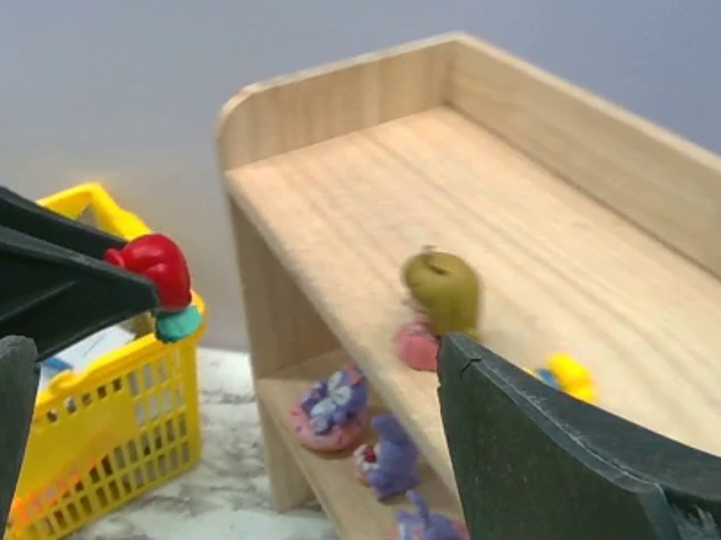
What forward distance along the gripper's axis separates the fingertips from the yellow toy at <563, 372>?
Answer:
About 48mm along the axis.
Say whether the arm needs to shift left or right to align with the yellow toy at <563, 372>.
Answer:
Should be right.
